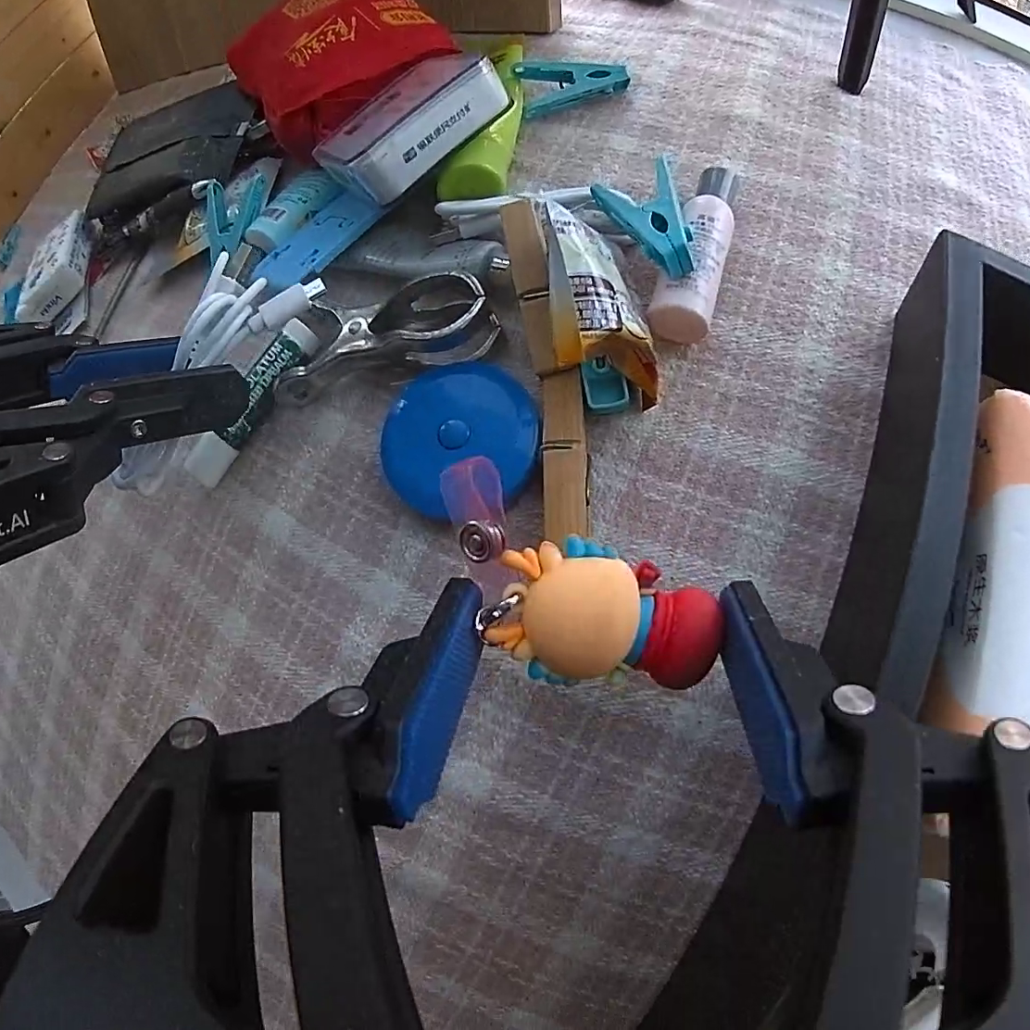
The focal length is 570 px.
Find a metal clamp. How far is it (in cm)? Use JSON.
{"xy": [440, 317], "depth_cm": 17.2}
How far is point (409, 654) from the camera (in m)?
0.088
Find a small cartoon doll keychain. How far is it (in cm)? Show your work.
Pixel: (584, 613)
Endpoints: (504, 589), (713, 662)
Apparent size = sqrt((713 - 504)^2 + (662 - 589)^2) = 221 px
Physical size ≈ 4.5 cm
Depth = focal length * physical size / apparent size = 570 * 4.5 / 221 = 11.6 cm
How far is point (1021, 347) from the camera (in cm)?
14.6
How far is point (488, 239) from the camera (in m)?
0.191
